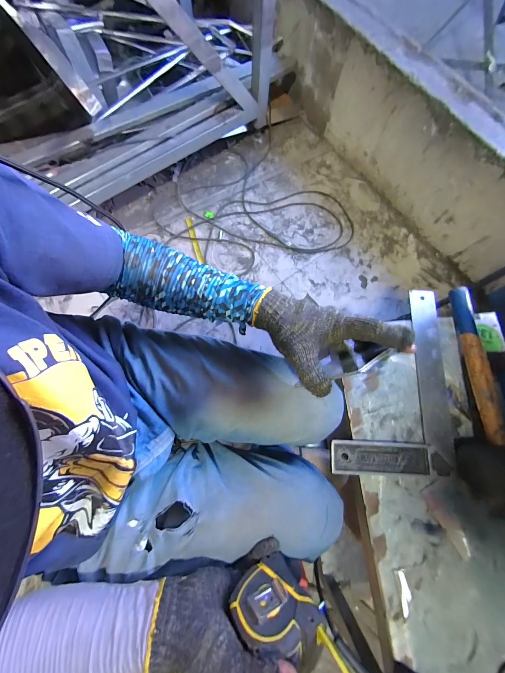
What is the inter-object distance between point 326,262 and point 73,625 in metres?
1.09

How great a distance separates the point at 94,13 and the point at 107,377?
1319 mm

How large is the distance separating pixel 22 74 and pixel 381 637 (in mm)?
2262

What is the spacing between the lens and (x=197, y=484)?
355 mm

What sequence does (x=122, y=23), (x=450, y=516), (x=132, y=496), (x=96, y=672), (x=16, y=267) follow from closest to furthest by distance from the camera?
(x=16, y=267) → (x=96, y=672) → (x=132, y=496) → (x=450, y=516) → (x=122, y=23)

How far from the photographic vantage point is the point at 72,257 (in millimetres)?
255

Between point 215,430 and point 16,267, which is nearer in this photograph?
point 16,267

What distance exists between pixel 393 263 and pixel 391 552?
3.263 feet

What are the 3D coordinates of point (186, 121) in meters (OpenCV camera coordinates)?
(-0.242, -0.793, 0.982)

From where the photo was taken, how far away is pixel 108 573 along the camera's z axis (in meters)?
0.32

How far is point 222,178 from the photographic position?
114.5cm

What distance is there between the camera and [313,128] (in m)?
1.19

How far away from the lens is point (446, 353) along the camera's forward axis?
44.1 centimetres

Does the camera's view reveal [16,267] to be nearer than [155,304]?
Yes

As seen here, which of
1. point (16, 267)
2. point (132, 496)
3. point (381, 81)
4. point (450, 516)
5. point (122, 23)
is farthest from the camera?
point (122, 23)

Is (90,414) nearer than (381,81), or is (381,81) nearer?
(90,414)

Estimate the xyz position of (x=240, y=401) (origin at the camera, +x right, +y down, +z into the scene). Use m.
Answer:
(-0.016, 0.085, 0.350)

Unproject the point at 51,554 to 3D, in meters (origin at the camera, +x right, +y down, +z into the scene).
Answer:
(-0.224, 0.243, 0.297)

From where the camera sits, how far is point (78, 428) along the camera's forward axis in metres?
0.24

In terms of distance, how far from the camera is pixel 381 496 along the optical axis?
1.274 feet

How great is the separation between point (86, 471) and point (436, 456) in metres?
0.47

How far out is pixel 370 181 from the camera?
1.11 meters

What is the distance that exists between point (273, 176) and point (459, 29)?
879mm
